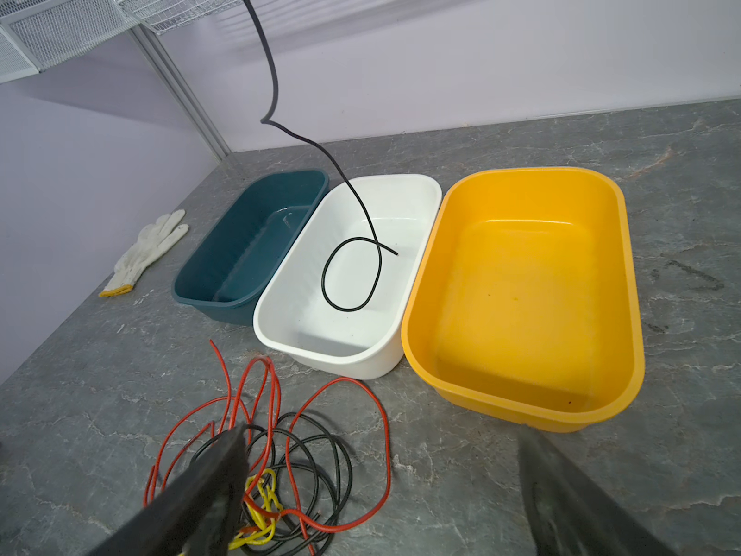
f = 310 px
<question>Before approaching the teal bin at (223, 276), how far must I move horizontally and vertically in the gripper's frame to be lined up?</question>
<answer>left: 9 in and down: 5 in</answer>
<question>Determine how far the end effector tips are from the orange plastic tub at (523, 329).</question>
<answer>10 in</answer>
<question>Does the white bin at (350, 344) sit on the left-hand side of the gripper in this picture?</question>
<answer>yes</answer>
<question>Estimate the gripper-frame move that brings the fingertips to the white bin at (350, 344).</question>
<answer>left: 1 in, down: 5 in and forward: 8 in</answer>
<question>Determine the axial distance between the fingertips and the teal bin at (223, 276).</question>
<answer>14 in</answer>
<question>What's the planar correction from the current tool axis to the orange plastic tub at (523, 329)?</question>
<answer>right: 5 in and down: 4 in</answer>
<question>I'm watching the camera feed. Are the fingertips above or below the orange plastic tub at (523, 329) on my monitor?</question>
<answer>below</answer>
